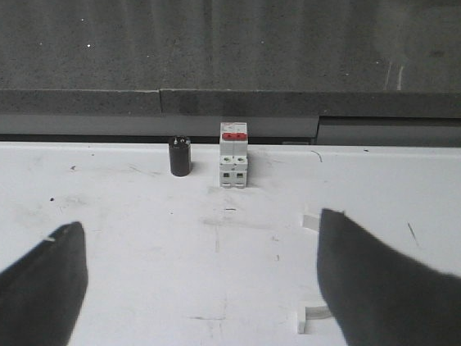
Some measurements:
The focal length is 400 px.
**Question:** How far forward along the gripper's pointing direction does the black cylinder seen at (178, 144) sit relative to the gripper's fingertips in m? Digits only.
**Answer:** 0.394

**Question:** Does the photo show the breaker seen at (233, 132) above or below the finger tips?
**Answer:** above

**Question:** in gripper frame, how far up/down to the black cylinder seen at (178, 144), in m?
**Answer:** down 0.120

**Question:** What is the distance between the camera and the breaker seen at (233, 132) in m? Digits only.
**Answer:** 0.510

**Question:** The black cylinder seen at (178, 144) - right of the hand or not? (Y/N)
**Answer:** N

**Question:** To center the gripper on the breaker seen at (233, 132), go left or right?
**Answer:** right

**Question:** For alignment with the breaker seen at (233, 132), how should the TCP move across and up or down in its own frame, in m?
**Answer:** right 0.040 / down 0.099

